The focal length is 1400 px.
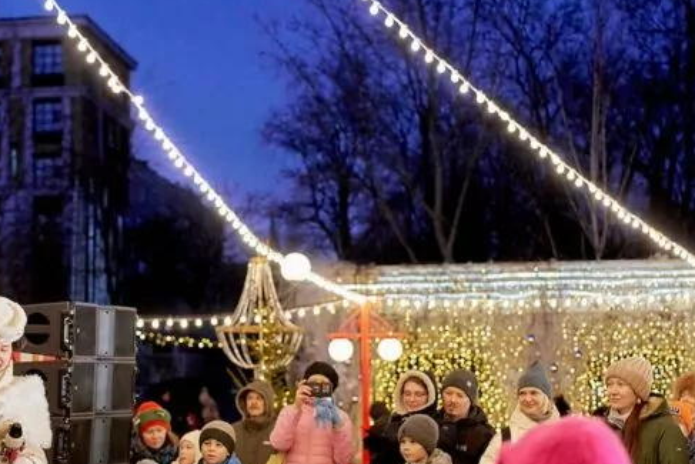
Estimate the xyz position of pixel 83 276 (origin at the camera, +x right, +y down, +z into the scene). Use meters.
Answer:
(-4.95, 0.82, 26.13)

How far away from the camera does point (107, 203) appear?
26.3 m

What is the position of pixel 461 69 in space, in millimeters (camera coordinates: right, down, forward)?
(1817, -2592, 22888)

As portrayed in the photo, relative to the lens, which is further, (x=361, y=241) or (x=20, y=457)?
(x=361, y=241)

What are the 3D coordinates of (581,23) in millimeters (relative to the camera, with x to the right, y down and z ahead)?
(3683, -3274, 22747)

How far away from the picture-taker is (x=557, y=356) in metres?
15.2

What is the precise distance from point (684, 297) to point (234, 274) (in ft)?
48.9

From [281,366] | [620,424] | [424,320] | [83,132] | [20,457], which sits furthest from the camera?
[83,132]

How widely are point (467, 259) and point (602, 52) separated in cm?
387

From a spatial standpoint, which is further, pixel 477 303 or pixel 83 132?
pixel 83 132

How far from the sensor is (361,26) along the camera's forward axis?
2297 cm

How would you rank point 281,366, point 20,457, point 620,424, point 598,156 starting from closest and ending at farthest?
point 20,457
point 620,424
point 281,366
point 598,156

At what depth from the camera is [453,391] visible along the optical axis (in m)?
7.15

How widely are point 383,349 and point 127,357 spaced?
5.49 m

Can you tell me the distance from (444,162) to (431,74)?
140cm

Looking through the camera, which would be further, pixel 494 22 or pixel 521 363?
pixel 494 22

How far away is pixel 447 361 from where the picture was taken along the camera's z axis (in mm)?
15048

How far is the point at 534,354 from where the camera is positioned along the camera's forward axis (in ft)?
49.8

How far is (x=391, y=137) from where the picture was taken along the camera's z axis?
23.0 metres

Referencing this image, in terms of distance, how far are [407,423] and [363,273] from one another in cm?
885

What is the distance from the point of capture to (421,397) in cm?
707

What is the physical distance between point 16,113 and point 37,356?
749 inches

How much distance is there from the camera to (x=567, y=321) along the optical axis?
1516 centimetres
